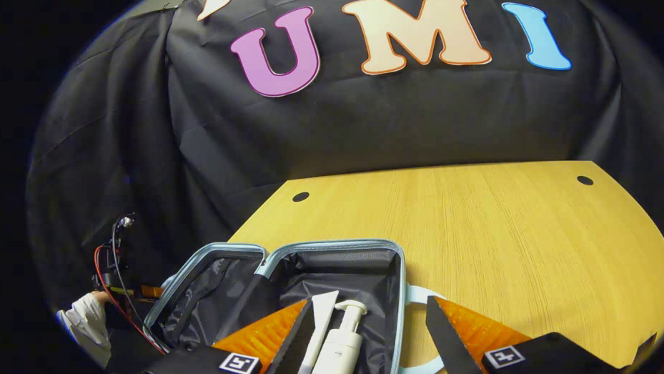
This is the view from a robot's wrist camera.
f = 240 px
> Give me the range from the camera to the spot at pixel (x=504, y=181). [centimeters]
Approximately 49.3 centimeters.
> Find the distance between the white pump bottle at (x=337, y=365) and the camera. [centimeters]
Approximately 19.2 centimeters.
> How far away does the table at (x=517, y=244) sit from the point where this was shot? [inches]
Approximately 12.0 inches.
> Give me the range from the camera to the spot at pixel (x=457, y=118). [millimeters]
Approximately 557 millimeters.
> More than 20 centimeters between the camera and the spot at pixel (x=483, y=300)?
Yes.
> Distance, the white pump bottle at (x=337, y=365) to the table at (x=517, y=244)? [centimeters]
Approximately 37.9 centimeters.
